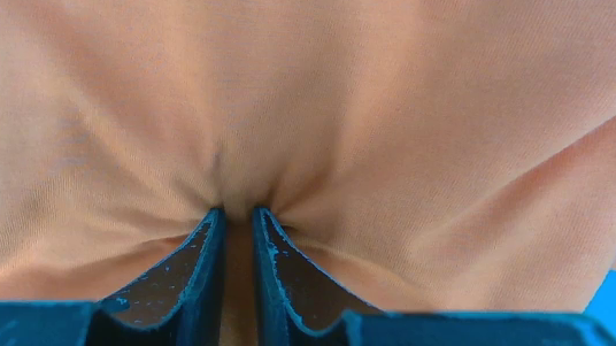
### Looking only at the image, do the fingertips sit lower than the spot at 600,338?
no

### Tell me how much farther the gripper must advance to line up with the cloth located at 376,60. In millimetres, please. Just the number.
20

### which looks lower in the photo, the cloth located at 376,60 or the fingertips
the fingertips

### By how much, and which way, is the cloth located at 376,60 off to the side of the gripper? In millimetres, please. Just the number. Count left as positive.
-39

